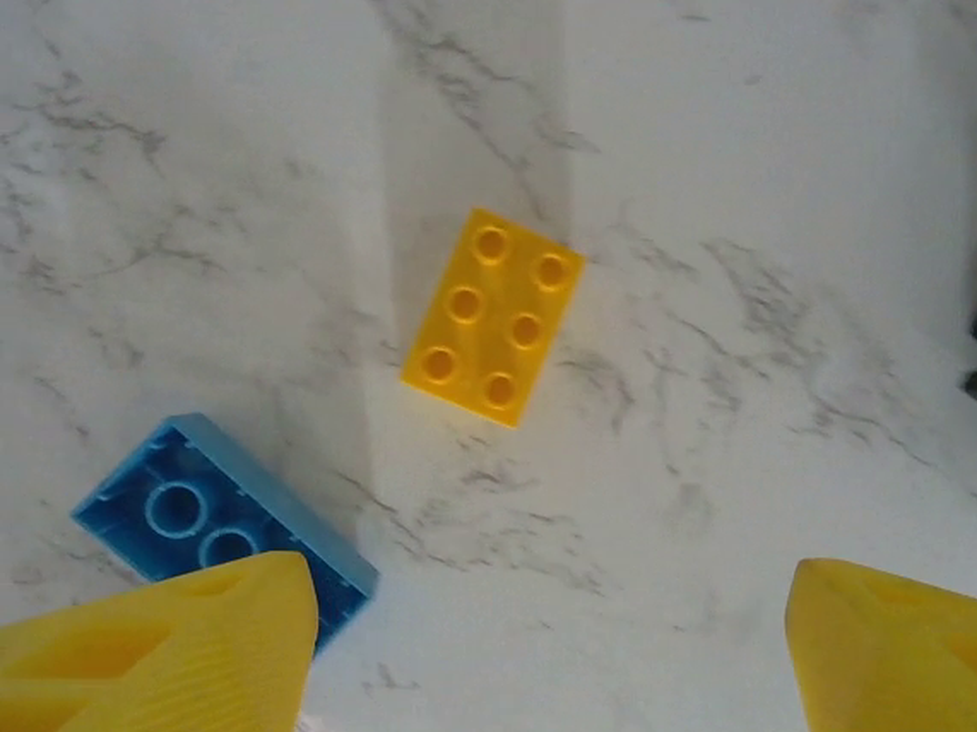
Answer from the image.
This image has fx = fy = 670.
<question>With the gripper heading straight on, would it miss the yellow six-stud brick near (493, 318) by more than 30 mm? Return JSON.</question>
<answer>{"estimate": false}</answer>
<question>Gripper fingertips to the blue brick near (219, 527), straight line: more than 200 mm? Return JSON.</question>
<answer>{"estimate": false}</answer>
